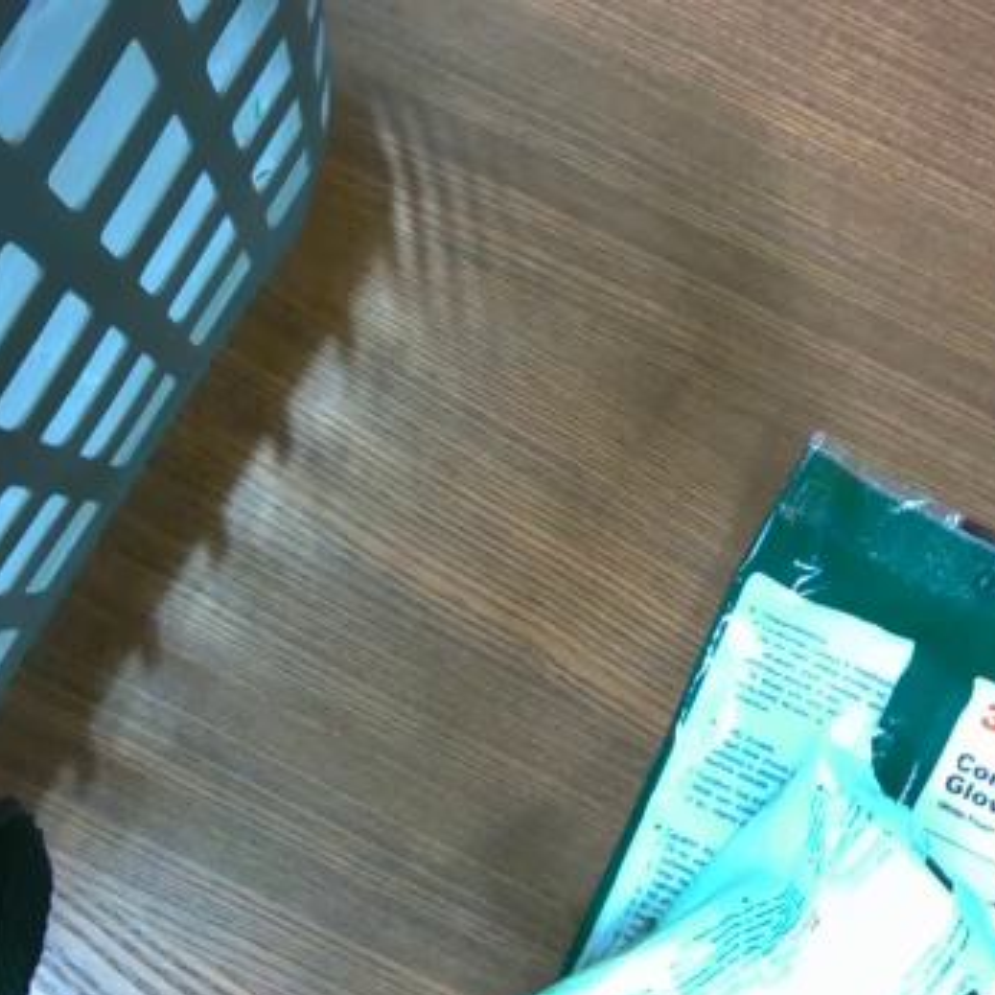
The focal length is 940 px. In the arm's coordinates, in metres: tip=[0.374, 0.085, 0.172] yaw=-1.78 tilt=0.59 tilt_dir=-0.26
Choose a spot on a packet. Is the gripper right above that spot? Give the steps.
Packet: pixel (913, 628)
Going straight down, the gripper lands at: (509, 717)
Gap right in the image ≈ 0.118 m
Gap up in the image ≈ 0.027 m
Image right, in the arm's axes = (cos(yaw), sin(yaw)) = (cos(-1.78), sin(-1.78)) = (-0.208, -0.978)
Image up, in the arm's axes = (-sin(yaw), cos(yaw)) = (0.978, -0.208)
Move = gap right × image right + gap up × image up = 0.118 × (-0.208, -0.978) + 0.027 × (0.978, -0.208) = (0.002, -0.121) m
Target = tip + move = (0.374, 0.085) + (0.002, -0.121) = (0.376, -0.036) m
Distance to move = √(0.002² + (-0.121)²) = 0.121 m
Lined up (within 0.02 m)? 0.121 ≥ 0.02, so no
